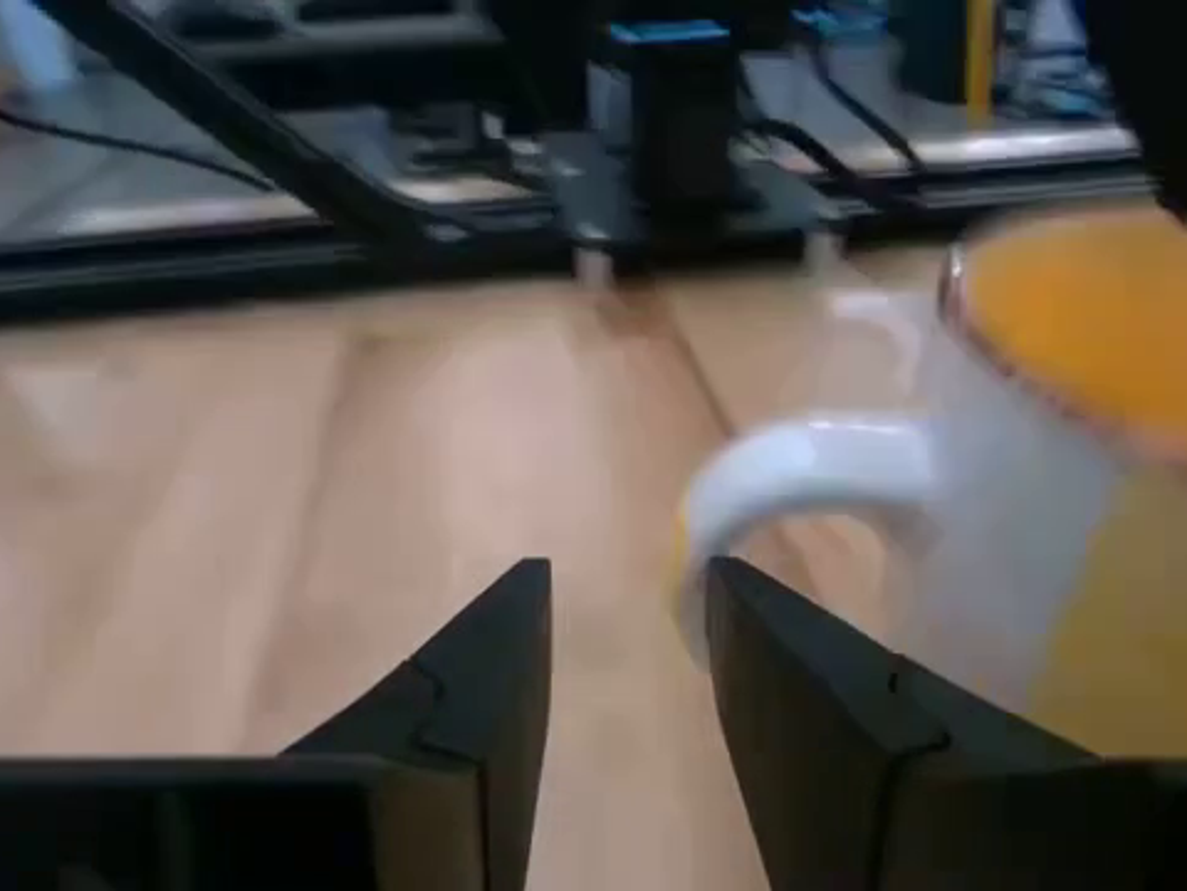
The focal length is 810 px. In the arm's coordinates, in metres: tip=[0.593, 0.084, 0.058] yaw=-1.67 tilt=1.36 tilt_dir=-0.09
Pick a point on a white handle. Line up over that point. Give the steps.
White handle: pixel (795, 496)
Going straight down, the gripper lands at: (643, 866)
Gap right in the picture ~ 0.021 m
Gap up in the picture ~ 0.004 m
Picture right, in the arm's axes = (cos(yaw), sin(yaw)) = (cos(-1.67), sin(-1.67)) = (-0.099, -0.995)
Picture up, in the arm's axes = (-sin(yaw), cos(yaw)) = (0.995, -0.099)
Move = gap right * picture right + gap up * picture up = 0.021 * (-0.099, -0.995) + 0.004 * (0.995, -0.099) = (0.002, -0.021) m
Goal = tip + move = (0.593, 0.084) + (0.002, -0.021) = (0.595, 0.063) m
Distance to move = sqrt(0.002**2 + (-0.021)**2) = 0.021 m
Lined up before the move (within 0.02 m)? 0.021 >= 0.02, so no
